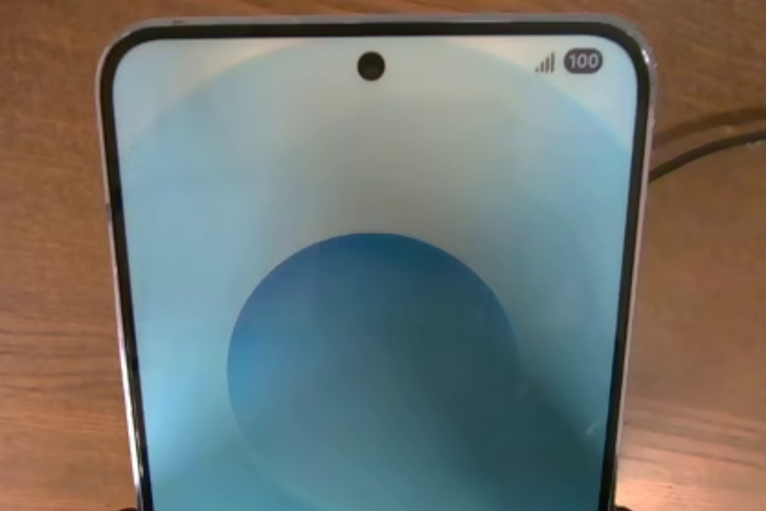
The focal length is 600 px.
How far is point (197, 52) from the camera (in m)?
0.072
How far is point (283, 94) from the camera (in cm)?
7.3
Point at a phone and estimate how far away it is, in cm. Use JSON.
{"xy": [375, 171], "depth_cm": 7.6}
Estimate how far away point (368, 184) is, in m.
0.077
